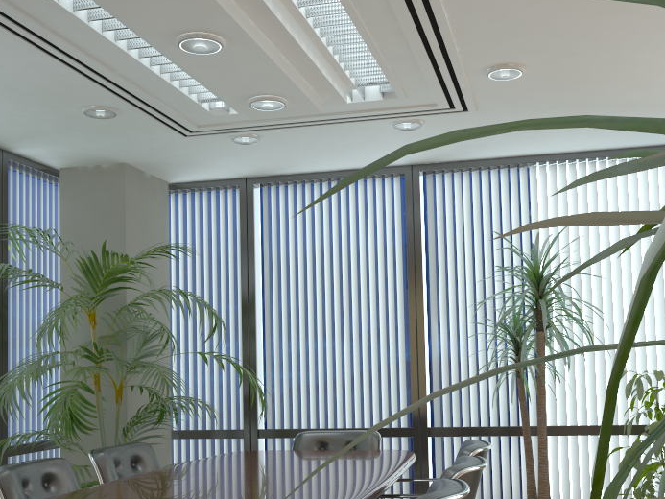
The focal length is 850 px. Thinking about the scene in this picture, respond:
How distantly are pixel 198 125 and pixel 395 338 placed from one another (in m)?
2.57

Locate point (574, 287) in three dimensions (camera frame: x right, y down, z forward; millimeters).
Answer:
(2027, 317, 7003)

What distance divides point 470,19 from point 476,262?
127 inches

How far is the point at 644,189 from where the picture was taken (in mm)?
6941

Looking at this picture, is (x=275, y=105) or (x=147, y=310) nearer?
(x=275, y=105)

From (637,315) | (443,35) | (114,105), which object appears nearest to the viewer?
(637,315)

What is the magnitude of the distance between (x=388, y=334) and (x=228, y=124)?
2.42 metres

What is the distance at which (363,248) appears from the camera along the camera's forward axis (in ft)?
24.6

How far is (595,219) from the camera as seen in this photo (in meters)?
0.38

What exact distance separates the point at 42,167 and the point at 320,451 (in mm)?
3415

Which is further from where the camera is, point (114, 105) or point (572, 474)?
point (572, 474)

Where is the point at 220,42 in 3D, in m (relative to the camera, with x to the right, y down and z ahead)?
(-0.52, -0.96, 4.05)

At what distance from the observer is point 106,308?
7.01 meters

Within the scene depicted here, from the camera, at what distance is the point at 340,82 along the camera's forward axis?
17.0 ft

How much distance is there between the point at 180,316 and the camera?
7883mm

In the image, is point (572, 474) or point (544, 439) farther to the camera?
point (572, 474)

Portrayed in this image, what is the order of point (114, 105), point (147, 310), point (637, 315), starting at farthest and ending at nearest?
point (147, 310) → point (114, 105) → point (637, 315)

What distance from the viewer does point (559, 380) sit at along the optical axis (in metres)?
6.35

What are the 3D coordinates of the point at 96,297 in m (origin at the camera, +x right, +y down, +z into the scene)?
(-1.61, 0.33, 5.86)

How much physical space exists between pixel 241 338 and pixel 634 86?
4028mm

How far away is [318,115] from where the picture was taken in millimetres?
5894

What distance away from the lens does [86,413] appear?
645 centimetres

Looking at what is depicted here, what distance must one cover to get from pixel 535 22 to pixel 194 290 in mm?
4510
